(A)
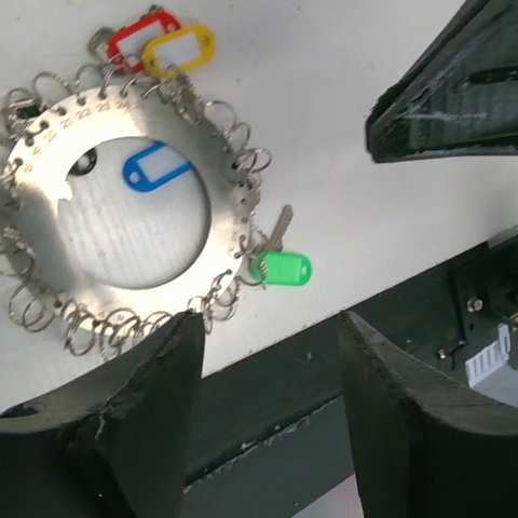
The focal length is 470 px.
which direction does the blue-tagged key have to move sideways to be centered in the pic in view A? Right
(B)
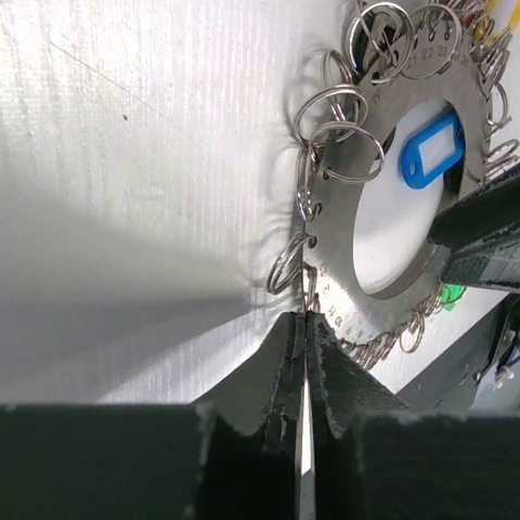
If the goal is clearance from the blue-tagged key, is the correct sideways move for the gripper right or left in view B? Left
